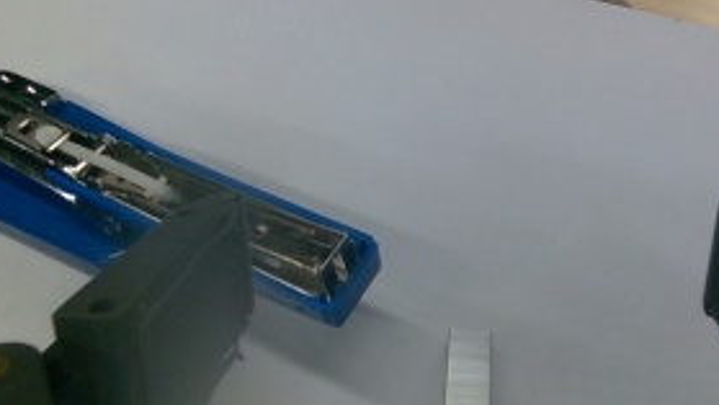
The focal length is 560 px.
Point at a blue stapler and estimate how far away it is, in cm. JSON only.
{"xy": [19, 156], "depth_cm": 19.5}
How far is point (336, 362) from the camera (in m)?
0.167
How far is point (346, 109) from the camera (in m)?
0.237
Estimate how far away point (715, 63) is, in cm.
24.4
